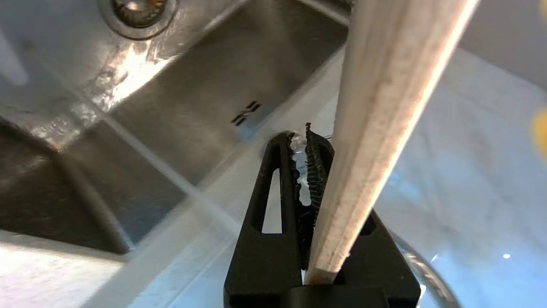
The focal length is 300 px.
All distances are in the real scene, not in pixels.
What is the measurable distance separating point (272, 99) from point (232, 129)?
0.263 ft

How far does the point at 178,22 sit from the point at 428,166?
488 mm

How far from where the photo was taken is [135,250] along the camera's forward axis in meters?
0.382

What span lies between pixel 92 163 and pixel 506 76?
764 millimetres

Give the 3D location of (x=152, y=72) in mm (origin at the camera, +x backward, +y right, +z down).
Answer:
(-466, -194, -130)

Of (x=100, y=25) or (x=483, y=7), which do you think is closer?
(x=100, y=25)

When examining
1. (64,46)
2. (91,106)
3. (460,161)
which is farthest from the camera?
(460,161)

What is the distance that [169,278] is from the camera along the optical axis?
0.449 meters

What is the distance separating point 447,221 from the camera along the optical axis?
0.492 meters

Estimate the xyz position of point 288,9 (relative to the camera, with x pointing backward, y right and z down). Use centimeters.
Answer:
(-52.4, 2.6, -25.8)

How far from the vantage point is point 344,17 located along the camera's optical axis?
0.517 metres

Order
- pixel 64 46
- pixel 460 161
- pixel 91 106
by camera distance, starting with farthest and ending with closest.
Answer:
pixel 460 161 > pixel 91 106 > pixel 64 46

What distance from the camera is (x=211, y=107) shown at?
45.5cm

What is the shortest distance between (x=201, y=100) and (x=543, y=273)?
0.596 m

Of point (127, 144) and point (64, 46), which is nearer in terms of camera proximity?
point (64, 46)

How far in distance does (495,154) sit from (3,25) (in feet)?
2.398

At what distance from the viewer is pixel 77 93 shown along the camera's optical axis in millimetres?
400

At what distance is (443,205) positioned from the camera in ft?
1.650

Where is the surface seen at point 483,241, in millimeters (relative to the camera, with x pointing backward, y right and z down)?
(-478, 343, 143)

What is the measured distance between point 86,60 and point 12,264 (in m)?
0.262

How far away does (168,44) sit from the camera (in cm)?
46.1

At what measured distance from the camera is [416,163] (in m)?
0.530

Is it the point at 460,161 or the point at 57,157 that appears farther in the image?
the point at 460,161
